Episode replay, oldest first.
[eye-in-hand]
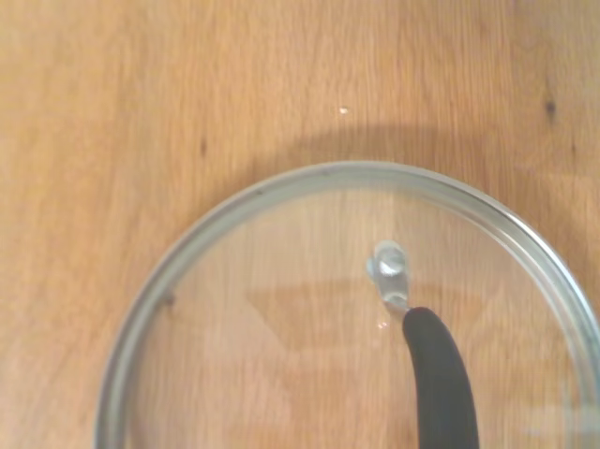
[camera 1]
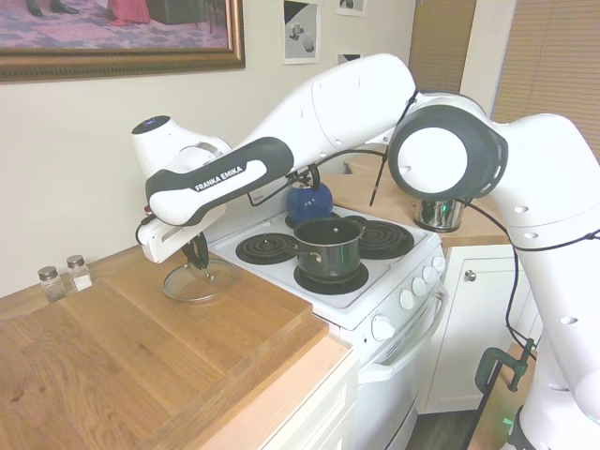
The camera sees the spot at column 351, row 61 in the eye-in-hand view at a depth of 21.9 cm.
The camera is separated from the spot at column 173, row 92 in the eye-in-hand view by 20.4 cm.
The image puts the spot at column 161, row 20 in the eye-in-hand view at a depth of 20.7 cm.
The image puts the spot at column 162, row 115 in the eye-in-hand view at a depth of 20.2 cm.
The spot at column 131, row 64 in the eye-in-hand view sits 20.2 cm from the camera.
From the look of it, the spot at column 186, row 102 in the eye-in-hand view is 20.4 cm from the camera.
